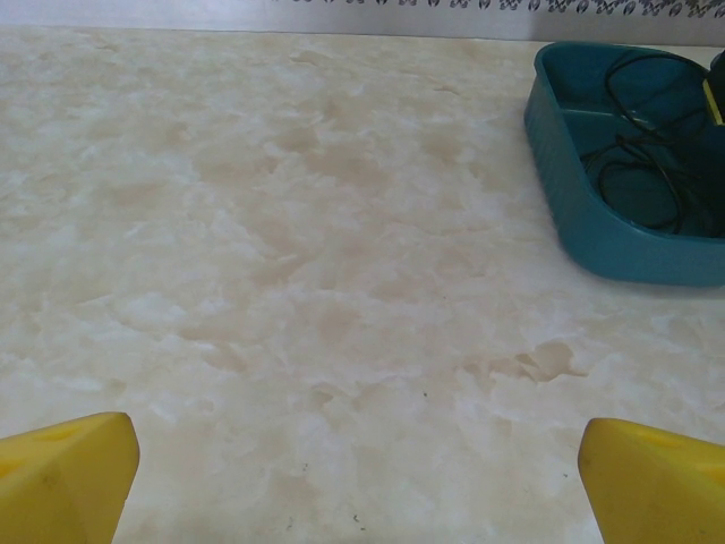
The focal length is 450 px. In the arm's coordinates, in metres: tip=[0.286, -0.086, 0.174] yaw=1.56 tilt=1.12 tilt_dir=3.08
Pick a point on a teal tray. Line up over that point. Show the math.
Teal tray: pixel (597, 243)
Going straight down, the gripper lands at: (324, 543)
Offset right in the picture ≈ 0.175 m
Offset up in the picture ≈ 0.174 m
Picture right, in the arm's axes = (cos(yaw), sin(yaw)) = (cos(1.56), sin(1.56)) = (0.011, 1.000)
Picture up, in the arm's axes = (-sin(yaw), cos(yaw)) = (-1.000, 0.011)
Move = offset right × picture right + offset up × picture up = 0.175 × (0.011, 1.000) + 0.174 × (-1.000, 0.011) = (-0.172, 0.177) m
New position = tip + move = (0.286, -0.086) + (-0.172, 0.177) = (0.114, 0.091) m
Length of the move = √((-0.172)² + 0.177²) = 0.247 m
Lined up before the move (within 0.02 m)? 0.247 ≥ 0.02, so no
